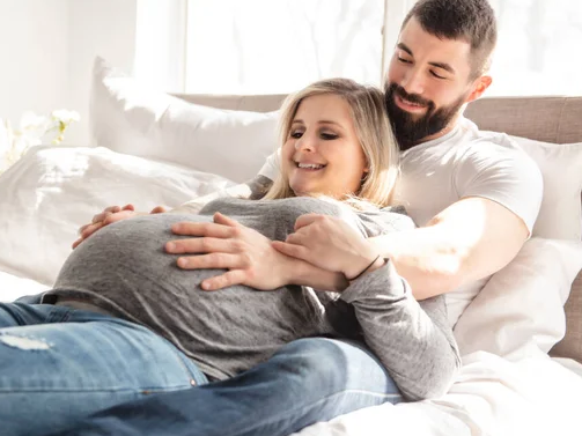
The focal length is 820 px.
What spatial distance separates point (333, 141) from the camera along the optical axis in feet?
5.29

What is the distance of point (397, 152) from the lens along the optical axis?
1.72 m

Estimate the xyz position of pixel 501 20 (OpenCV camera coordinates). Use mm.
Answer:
(686, -645, 2675)

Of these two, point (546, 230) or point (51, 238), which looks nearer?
point (546, 230)

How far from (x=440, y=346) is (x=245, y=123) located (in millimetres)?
1171

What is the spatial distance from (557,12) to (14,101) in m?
2.59

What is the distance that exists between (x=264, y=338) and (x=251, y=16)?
2622mm

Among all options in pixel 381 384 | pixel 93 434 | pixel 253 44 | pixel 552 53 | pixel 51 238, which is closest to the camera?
pixel 93 434

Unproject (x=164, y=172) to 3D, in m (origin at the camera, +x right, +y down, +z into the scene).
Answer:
(-0.34, -0.12, 2.22)

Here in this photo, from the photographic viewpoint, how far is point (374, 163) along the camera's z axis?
5.34 ft

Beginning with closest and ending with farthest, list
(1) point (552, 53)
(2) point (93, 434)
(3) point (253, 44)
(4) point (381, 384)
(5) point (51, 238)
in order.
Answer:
(2) point (93, 434) < (4) point (381, 384) < (5) point (51, 238) < (1) point (552, 53) < (3) point (253, 44)

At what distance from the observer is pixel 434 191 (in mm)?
1698

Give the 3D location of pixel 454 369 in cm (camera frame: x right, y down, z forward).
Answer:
(26, 25, 133)

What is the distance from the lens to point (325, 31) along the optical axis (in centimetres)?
328

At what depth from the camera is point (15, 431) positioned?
93 cm

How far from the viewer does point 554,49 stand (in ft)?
8.40

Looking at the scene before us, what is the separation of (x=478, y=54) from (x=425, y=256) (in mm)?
625

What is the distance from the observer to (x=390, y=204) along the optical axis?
165cm

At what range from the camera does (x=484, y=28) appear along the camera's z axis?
1806mm

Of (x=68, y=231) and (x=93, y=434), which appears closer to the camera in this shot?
(x=93, y=434)

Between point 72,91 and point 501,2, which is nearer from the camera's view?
point 501,2

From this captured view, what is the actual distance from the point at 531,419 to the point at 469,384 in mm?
121

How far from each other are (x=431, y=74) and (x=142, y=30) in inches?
92.3
